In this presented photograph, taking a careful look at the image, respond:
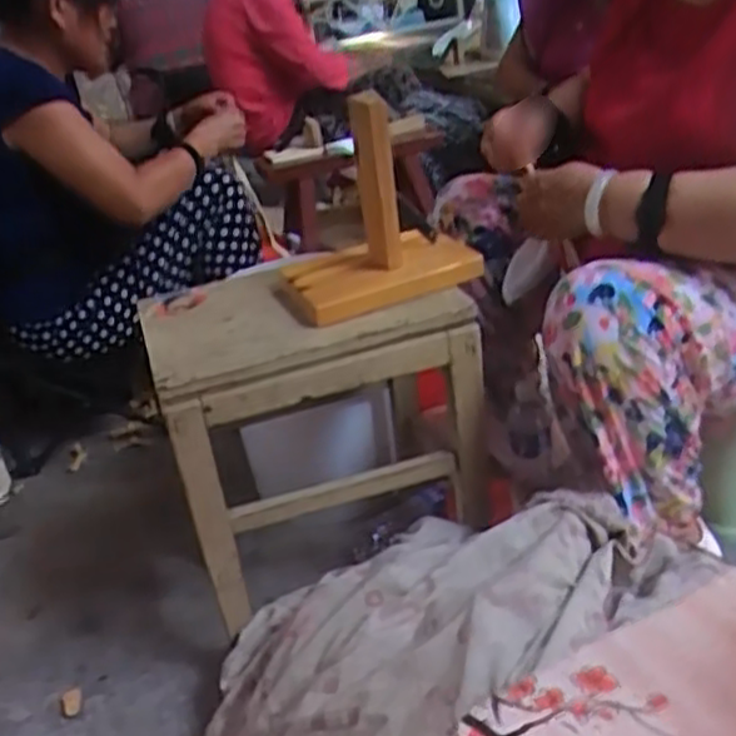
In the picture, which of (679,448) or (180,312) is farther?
(180,312)

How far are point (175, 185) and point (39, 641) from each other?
0.771 metres

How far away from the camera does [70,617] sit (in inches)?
50.99

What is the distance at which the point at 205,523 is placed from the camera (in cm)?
98.9

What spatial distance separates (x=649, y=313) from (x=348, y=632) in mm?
455

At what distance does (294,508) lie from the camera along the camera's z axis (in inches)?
39.60

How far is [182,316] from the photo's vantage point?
101.7 cm

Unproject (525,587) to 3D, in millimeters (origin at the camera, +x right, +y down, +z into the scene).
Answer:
(149, 208, 795)

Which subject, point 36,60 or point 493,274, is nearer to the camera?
point 493,274

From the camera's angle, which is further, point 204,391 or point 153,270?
point 153,270

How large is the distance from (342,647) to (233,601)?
239 mm

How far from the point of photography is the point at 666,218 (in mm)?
908

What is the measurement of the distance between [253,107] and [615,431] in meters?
1.988

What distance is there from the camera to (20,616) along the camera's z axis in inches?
50.95

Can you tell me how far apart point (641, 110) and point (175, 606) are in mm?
953

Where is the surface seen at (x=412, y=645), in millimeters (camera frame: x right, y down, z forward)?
(43, 271, 822)

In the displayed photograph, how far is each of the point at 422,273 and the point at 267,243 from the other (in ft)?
2.349

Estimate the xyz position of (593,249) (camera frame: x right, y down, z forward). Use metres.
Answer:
(0.264, -0.138, 0.978)

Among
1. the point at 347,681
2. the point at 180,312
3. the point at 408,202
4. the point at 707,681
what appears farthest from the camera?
the point at 408,202

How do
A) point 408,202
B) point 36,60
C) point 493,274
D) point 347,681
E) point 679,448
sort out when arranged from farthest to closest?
point 408,202
point 36,60
point 493,274
point 679,448
point 347,681

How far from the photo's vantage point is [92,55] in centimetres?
147.4

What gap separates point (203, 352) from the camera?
3.077 ft

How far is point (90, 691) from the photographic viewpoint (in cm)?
112.1
